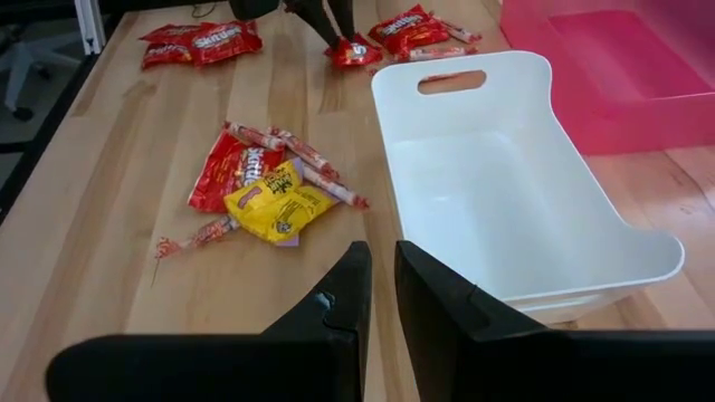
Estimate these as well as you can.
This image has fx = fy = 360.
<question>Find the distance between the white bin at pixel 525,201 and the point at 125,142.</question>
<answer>Roughly 38.6 cm in a straight line.</answer>
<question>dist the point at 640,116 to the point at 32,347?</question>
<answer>Around 47.9 cm.</answer>
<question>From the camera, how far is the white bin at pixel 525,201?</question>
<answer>Somewhere near 29.0 cm.</answer>
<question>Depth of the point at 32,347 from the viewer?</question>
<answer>Close to 25.1 cm.</answer>
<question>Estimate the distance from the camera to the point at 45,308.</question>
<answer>26.8 cm.</answer>
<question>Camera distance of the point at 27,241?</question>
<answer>30.4 cm.</answer>
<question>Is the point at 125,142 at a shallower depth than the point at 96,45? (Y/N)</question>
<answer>Y</answer>
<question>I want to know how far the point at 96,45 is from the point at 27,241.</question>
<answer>31.0 cm or so.</answer>
